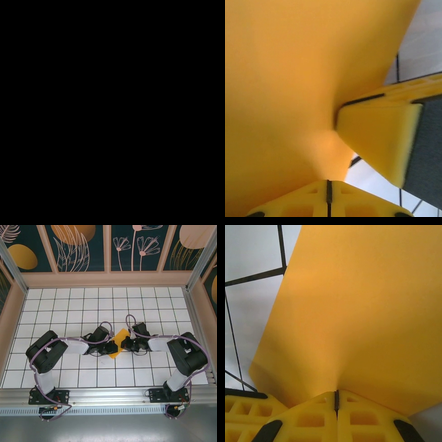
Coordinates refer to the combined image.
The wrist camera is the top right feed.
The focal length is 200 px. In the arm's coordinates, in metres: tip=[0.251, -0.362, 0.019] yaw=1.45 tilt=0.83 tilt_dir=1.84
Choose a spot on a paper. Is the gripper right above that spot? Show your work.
Paper: at (256, 85)
Where the gripper would land: (317, 183)
Offset right in the picture ≈ -0.028 m
Offset up in the picture ≈ 0.048 m
Picture right, in the arm's axes = (cos(yaw), sin(yaw)) = (cos(1.45), sin(1.45)) = (0.121, 0.993)
Picture up, in the arm's axes = (-sin(yaw), cos(yaw)) = (-0.993, 0.121)
Move = offset right × picture right + offset up × picture up = -0.028 × (0.121, 0.993) + 0.048 × (-0.993, 0.121) = (-0.051, -0.022) m
Goal = tip + move = (0.251, -0.362) + (-0.051, -0.022) = (0.200, -0.384) m
Distance to move = √((-0.051)² + (-0.022)²) = 0.056 m
Lined up (within 0.02 m)? 0.056 ≥ 0.02, so no
